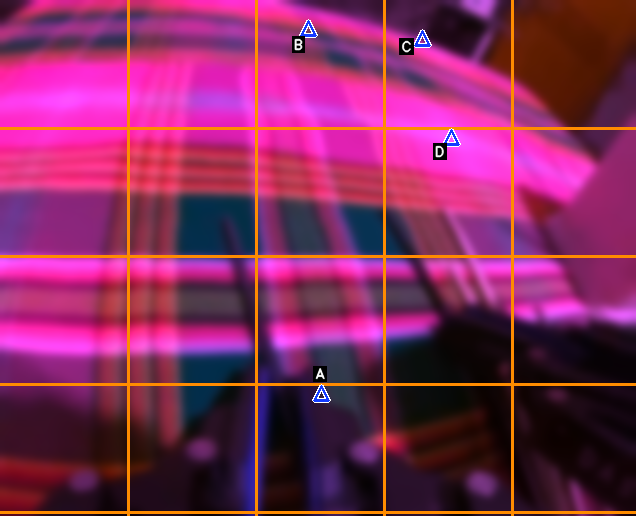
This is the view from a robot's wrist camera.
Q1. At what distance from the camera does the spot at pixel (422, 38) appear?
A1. 140.8 cm

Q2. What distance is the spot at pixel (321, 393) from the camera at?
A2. 10.4 cm

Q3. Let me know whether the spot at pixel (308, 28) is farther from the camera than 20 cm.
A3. Yep

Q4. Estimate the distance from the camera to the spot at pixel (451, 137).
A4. 28.0 cm

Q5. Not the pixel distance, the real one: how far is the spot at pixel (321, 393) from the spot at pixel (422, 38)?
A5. 169.8 cm

